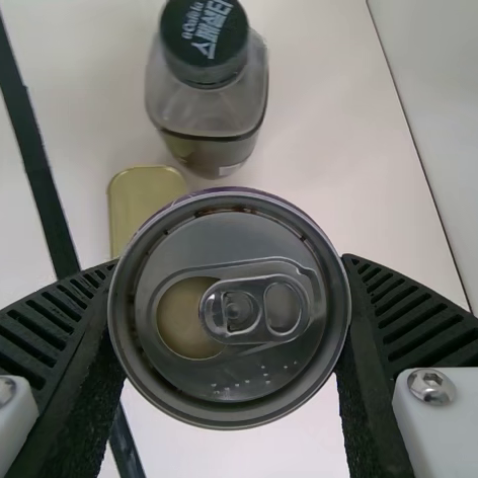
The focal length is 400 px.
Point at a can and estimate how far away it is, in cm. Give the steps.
Location: (234, 246)
Endpoints: (107, 308), (349, 308)
Size in the image = 349 - 107 = 242 px
Actual size: about 5.5 cm
Distance = focal length * actual size / size in the image = 400 * 5.5 / 242 = 9.1 cm
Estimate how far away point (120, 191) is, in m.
0.274
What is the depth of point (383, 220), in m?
0.344
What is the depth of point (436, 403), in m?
0.063
